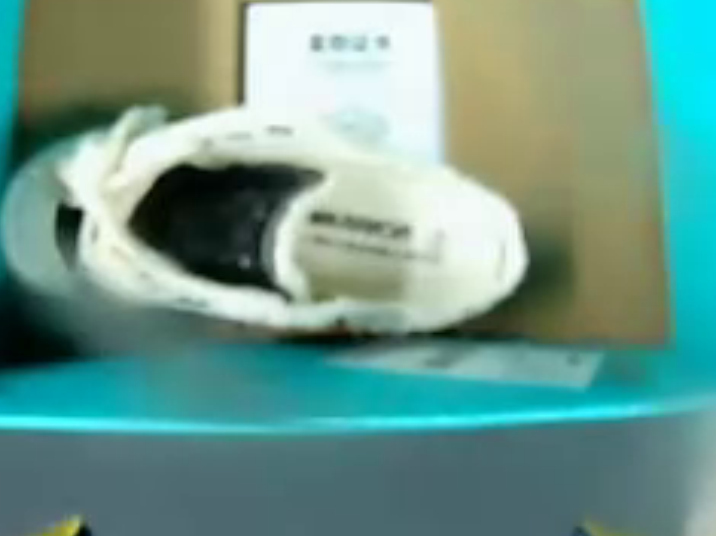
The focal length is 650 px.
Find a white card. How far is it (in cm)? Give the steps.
Position in the image: (345, 62)
Endpoints: (245, 80), (440, 80)
Size in the image = 440 − 245 = 195 px
True size ≈ 11.0 cm
Depth = focal length × true size / size in the image = 650 × 11.0 / 195 = 36.7 cm
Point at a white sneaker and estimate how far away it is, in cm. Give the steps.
Position in the image: (236, 214)
Endpoints: (248, 325), (284, 121)
Size in the image = √((284 − 248)² + (325 − 121)²) = 207 px
True size ≈ 8.3 cm
Depth = focal length × true size / size in the image = 650 × 8.3 / 207 = 26.1 cm
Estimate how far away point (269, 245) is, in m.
0.26
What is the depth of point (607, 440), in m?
0.35
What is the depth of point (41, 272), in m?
0.29
